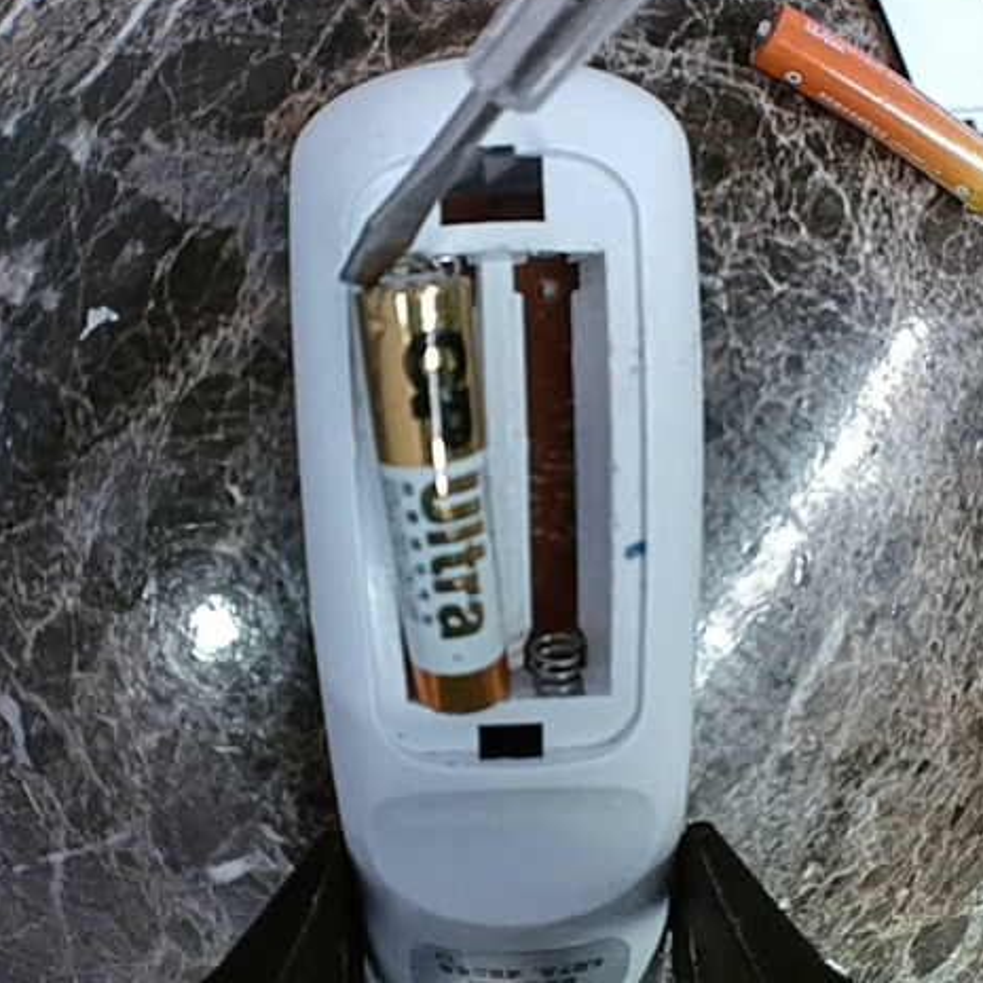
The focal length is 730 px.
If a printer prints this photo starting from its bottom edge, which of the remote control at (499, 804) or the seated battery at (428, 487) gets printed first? the remote control
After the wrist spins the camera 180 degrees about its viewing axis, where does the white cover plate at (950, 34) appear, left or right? left
